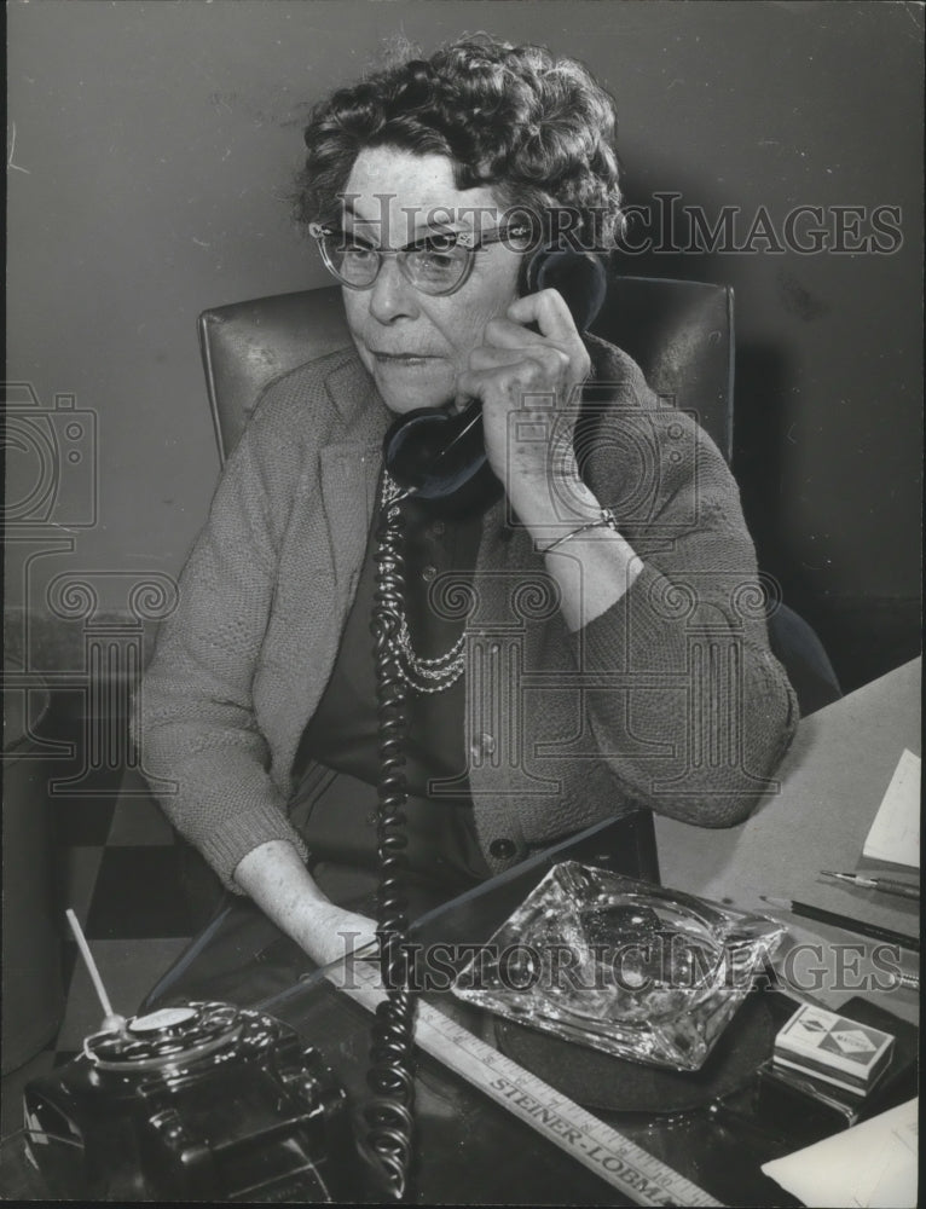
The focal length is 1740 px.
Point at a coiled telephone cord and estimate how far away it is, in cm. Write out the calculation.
Pixel: (393, 867)
Edges: (388, 499), (393, 1196)
Size in pixels = sqrt((393 - 388)^2 + (1196 - 499)^2) = 697 px
Real size ≈ 44.3 cm
Depth = focal length * real size / size in pixels = 1740 * 44.3 / 697 = 110.6 cm
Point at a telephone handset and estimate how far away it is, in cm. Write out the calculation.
Pixel: (458, 435)
Edges: (415, 493), (589, 254)
Size in pixels = sqrt((589 - 415)^2 + (493 - 254)^2) = 296 px
Real size ≈ 18.9 cm
Depth = focal length * real size / size in pixels = 1740 * 18.9 / 296 = 111.1 cm
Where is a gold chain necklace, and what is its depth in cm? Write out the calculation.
Pixel: (403, 645)
Edges: (383, 470), (434, 690)
Size in pixels = sqrt((434 - 383)^2 + (690 - 470)^2) = 226 px
Real size ≈ 14.7 cm
Depth = focal length * real size / size in pixels = 1740 * 14.7 / 226 = 113.2 cm
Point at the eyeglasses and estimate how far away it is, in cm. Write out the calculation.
Pixel: (412, 261)
Edges: (323, 259), (526, 232)
Size in pixels = sqrt((526 - 323)^2 + (259 - 232)^2) = 205 px
Real size ≈ 12.8 cm
Depth = focal length * real size / size in pixels = 1740 * 12.8 / 205 = 108.6 cm
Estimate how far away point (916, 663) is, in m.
1.169
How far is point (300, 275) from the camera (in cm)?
112.2
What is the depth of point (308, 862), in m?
1.135
